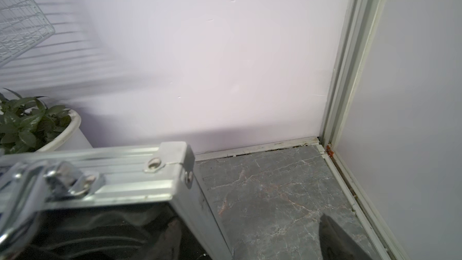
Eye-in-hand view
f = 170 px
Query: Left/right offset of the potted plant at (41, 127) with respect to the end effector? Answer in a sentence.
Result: The side-to-side move that centers the gripper on the potted plant at (41, 127) is 0.309 metres to the left.
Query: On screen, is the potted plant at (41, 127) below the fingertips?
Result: No.
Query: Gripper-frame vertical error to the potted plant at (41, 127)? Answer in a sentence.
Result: The up/down move of the end effector in its own frame that lines it up with the potted plant at (41, 127) is 0.026 metres down.
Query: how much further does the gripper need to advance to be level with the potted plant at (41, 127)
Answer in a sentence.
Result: In the pointing direction, the distance still to close between the jaws and the potted plant at (41, 127) is 0.167 metres.
